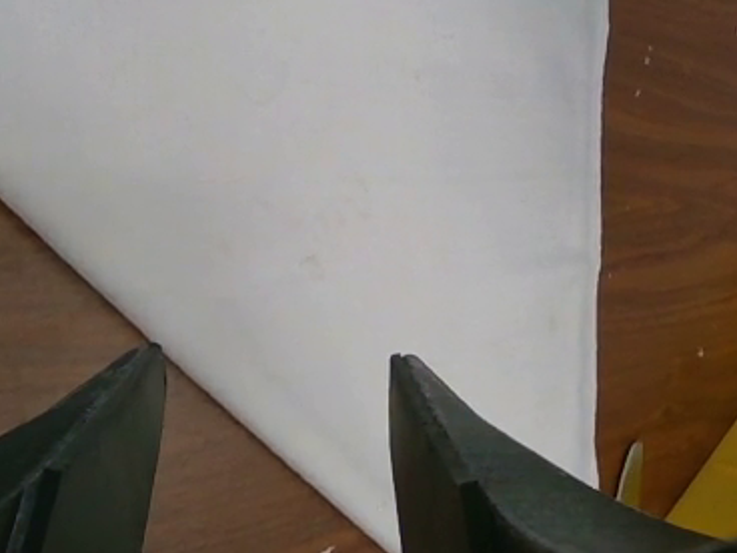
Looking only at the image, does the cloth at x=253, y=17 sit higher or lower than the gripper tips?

higher

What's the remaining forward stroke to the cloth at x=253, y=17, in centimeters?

16.8

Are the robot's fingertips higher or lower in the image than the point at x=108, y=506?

higher

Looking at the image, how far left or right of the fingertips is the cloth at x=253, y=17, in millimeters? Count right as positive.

-14

